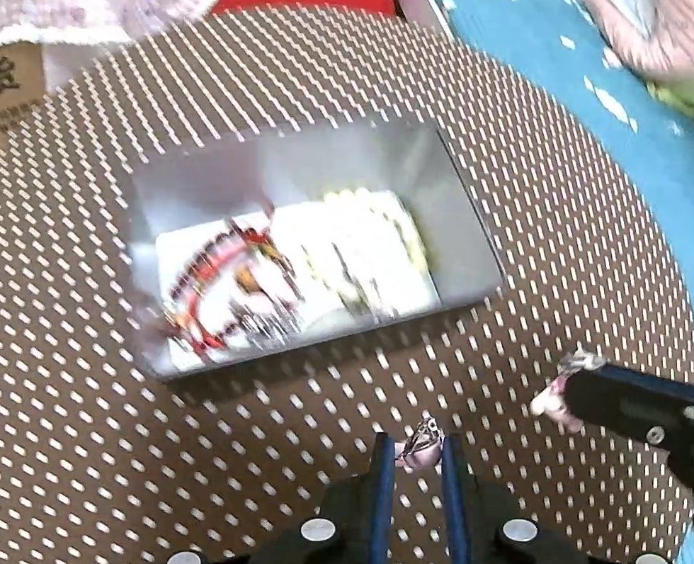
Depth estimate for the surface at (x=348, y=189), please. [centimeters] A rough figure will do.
It's 26 centimeters away.

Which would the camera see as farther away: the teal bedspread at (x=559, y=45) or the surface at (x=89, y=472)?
The teal bedspread at (x=559, y=45) is farther.

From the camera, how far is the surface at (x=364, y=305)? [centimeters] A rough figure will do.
I'd estimate 23 centimeters.

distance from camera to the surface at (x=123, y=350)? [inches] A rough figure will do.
The camera is 8 inches from the surface at (x=123, y=350).

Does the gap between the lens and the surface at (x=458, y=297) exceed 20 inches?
nope

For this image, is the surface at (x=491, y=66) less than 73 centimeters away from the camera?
yep

